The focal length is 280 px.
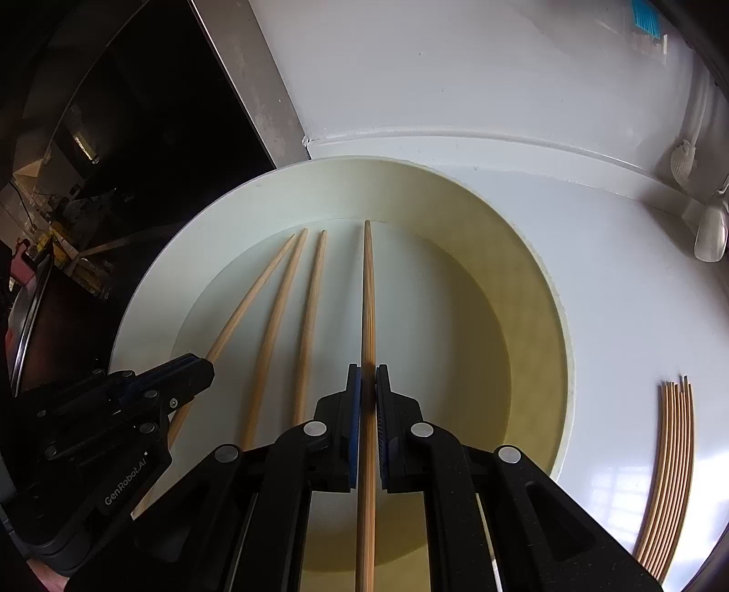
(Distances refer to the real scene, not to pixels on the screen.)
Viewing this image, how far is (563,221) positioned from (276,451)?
0.288 m

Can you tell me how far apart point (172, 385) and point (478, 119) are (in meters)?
0.334

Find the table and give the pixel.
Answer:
(614, 296)

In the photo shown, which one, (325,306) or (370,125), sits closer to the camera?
(325,306)

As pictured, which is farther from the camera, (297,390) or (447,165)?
(447,165)

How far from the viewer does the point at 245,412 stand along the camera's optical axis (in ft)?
0.532

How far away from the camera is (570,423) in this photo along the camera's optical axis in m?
0.078

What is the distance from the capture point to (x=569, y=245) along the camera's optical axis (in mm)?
199

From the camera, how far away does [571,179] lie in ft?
0.759

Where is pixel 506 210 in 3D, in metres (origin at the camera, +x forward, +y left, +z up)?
(0.229, -0.133, 0.094)

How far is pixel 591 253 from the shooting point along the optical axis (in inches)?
7.49

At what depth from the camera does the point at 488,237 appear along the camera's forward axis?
0.142m

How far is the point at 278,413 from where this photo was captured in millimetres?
160

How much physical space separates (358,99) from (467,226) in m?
0.198

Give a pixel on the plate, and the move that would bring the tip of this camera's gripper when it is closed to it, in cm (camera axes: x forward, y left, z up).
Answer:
(151, 318), offset (5.5, 17.9, 2.9)

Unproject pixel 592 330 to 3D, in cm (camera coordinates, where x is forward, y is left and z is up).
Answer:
(16.3, -17.4, -1.6)

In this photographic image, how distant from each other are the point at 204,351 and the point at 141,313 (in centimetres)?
6.6

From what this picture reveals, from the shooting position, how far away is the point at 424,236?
0.197 m

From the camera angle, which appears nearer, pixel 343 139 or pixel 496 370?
pixel 496 370
